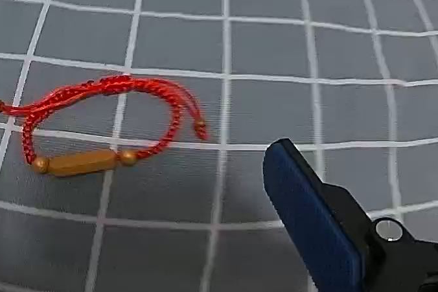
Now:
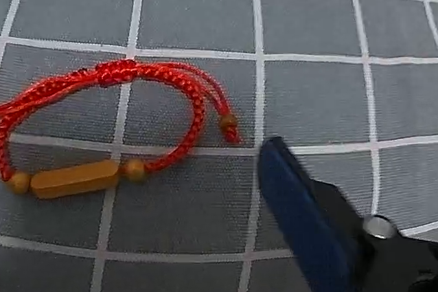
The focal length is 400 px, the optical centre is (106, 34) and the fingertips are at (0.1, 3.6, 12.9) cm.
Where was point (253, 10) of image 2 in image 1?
[223, 40]
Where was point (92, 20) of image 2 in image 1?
[98, 45]
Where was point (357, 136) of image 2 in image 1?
[304, 138]
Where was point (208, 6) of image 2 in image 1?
[188, 37]
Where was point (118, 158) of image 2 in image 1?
[116, 147]
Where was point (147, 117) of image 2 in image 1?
[138, 118]
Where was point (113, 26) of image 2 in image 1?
[113, 50]
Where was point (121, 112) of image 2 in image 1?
[118, 114]
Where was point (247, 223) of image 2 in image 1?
[213, 200]
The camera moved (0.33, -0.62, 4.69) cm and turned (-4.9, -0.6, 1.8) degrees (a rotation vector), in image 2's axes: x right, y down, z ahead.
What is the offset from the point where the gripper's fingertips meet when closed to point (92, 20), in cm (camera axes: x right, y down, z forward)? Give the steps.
In image 1: (98, 45)
Lens distortion: small
Corrected for the turn = (98, 45) rotated by (4.9, 0.6, -1.8) degrees = (102, 11)
Parallax in x = 102 − 92 = 10 px
Pixels from centre = 102 − 106 = -4 px
Depth = (focal length × move right − pixels from centre × move ahead) ÷ parallax = (400 × 0.33 − (-4) × 4.69) ÷ 10 = (132 − (-18.76)) ÷ 10 = 150.76 ÷ 10 = 15.1 cm
Right of the camera = (x − centre x) × depth ÷ focal length = (92 − 106) × 15.1 ÷ 400 = -0.5 cm
Down from the camera = (y − centre y) × depth ÷ focal length = (20 − 34) × 15.1 ÷ 400 = -0.5 cm
Offset = (right, down, depth) − fingertips = (-0.5, -0.5, 15.1) − (0.1, 3.6, 12.9) = (-0.6, -4.1, 2.2) cm
Between the fingers? no
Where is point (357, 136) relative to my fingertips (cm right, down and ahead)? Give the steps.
In image 1: (304, 138)
Lens distortion: too large to triangulate
Depth by eye ≈ 12.8 cm
Right of the camera ≈ 9.6 cm
Down from the camera ≈ 3.9 cm
Offset = (right, down, depth) − fingertips = (9.6, 3.9, 12.8) − (0.1, 3.6, 12.9) = (9.5, 0.3, -0.1) cm
Between the fingers? no
